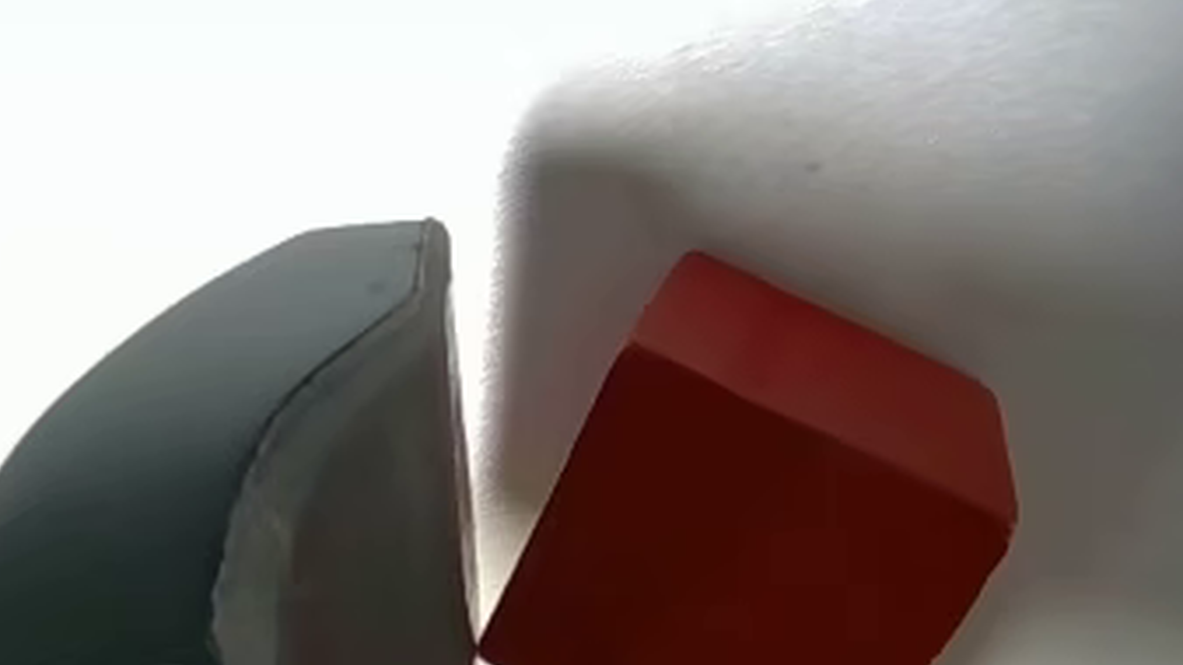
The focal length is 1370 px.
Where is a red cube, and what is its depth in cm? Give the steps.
Pixel: (778, 519)
Opposite edges: (575, 450), (948, 636)
Size in the image = √((948 - 575)² + (636 - 450)²) = 417 px
Real size ≈ 3.7 cm
Distance = focal length · real size / size in the image = 1370 · 3.7 / 417 = 12.2 cm
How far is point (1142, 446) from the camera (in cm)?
15.5
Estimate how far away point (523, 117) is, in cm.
16.7
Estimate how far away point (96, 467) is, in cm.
8.9
